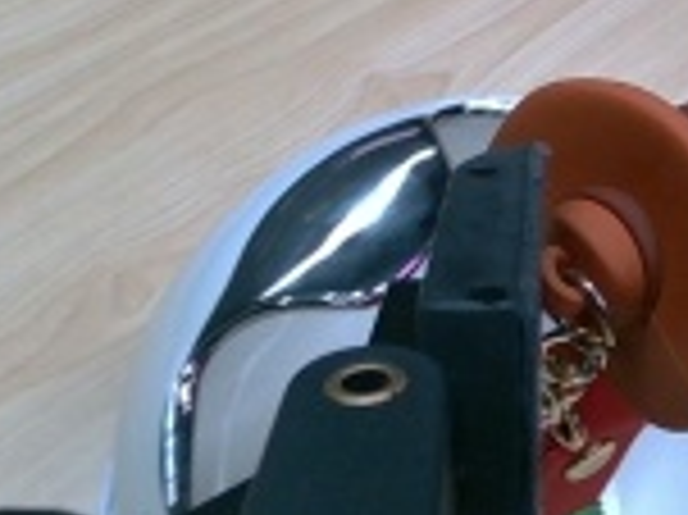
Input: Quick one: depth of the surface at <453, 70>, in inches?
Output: 13.4
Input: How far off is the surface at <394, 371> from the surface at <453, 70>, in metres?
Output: 0.280
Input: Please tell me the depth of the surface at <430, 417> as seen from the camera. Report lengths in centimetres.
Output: 6.7
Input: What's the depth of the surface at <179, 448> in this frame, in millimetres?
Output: 162
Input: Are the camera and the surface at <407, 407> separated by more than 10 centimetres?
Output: No
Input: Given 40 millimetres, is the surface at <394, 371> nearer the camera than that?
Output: No
